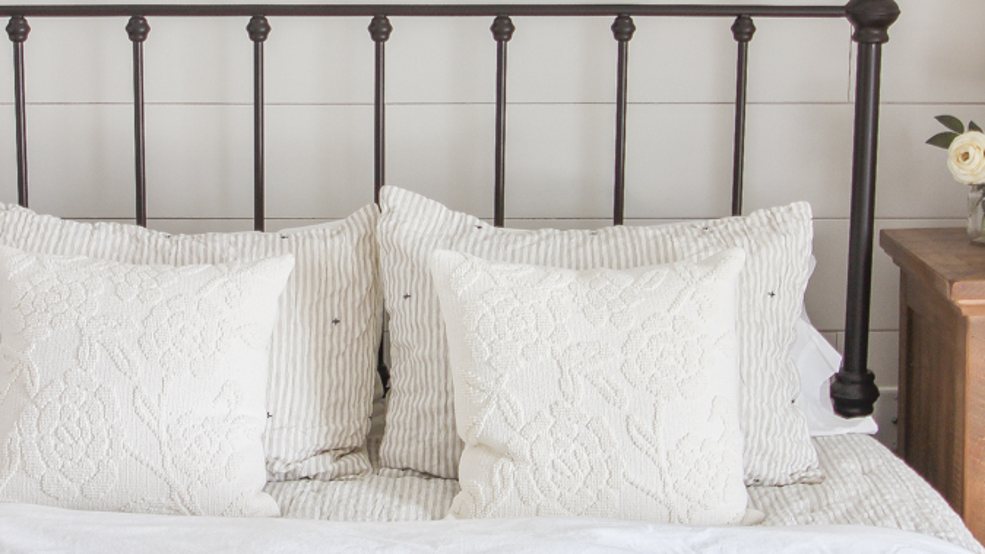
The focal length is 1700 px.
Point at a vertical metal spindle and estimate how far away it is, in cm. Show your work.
Pixel: (257, 116)
Edges: (257, 13), (257, 228)
Size in pixels = 228 - 13 = 215 px
Actual size: about 35.9 cm
Depth = focal length * actual size / size in pixels = 1700 * 35.9 / 215 = 283.9 cm
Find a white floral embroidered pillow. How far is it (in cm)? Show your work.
Pixel: (598, 391)
Edges: (450, 344), (741, 437)
Size in pixels = sqrt((741 - 450)^2 + (437 - 344)^2) = 305 px
Actual size: about 41.4 cm
Depth = focal length * actual size / size in pixels = 1700 * 41.4 / 305 = 230.8 cm
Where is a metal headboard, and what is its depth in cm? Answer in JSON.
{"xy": [501, 31], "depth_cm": 282.7}
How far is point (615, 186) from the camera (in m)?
2.868
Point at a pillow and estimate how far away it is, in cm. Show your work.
Pixel: (598, 249)
Edges: (386, 306), (791, 328)
Size in pixels = sqrt((791 - 386)^2 + (328 - 306)^2) = 406 px
Actual size: about 60.5 cm
Depth = focal length * actual size / size in pixels = 1700 * 60.5 / 406 = 253.3 cm
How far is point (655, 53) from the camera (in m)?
2.933
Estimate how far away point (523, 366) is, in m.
2.309
